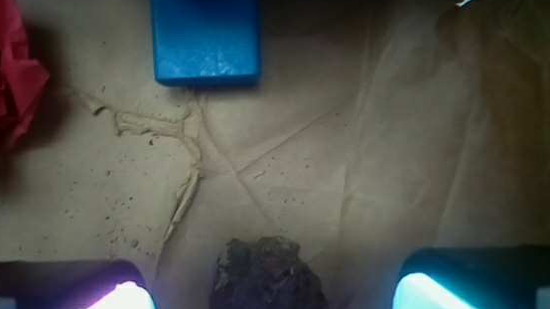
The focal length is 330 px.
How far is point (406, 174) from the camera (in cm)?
11.0
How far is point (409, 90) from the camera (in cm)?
10.8
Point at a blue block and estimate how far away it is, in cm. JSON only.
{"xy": [206, 26], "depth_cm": 9.0}
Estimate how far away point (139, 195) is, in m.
0.11
